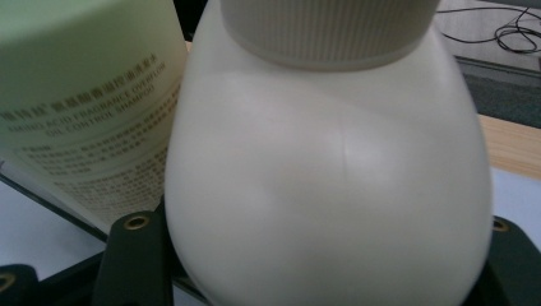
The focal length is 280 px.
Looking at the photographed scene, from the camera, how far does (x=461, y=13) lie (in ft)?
5.329

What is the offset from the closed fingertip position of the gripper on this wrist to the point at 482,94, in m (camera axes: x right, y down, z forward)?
(0.928, -0.260, 1.098)

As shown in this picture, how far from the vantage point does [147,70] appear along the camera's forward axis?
0.083 metres

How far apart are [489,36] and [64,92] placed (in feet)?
6.433

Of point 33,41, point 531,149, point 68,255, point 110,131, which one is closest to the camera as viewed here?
point 33,41

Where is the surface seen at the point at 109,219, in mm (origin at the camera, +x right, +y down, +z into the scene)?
(-61, 26, 104)

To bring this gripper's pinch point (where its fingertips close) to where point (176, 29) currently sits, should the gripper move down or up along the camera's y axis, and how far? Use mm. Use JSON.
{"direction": "up", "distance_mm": 43}

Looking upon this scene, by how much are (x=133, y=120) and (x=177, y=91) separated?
17 mm

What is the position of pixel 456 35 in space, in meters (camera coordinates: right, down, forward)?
(1.013, -0.641, 1.497)

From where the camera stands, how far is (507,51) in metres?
1.387

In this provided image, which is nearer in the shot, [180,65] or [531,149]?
[180,65]

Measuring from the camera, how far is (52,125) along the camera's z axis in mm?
75

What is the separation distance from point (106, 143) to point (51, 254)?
0.196 meters

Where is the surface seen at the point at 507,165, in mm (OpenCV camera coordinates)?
(230, 12, 266)

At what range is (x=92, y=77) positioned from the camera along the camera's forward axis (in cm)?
7.2

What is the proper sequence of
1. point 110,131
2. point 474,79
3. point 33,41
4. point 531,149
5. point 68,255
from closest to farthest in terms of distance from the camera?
point 33,41, point 110,131, point 68,255, point 531,149, point 474,79

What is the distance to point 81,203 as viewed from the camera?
0.109m

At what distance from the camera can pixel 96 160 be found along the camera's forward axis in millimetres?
89

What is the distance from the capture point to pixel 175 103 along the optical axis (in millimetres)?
93

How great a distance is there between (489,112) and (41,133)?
1464 millimetres

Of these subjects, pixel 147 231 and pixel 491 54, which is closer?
pixel 147 231

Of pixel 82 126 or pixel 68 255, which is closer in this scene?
pixel 82 126

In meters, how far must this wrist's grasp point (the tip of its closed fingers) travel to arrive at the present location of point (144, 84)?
0.061

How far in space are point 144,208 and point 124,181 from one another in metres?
0.012

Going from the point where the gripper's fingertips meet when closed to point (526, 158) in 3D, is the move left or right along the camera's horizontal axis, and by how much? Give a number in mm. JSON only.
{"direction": "right", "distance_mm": 244}

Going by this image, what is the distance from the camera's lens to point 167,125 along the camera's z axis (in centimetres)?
10.0

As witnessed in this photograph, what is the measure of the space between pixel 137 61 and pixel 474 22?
203.8 cm
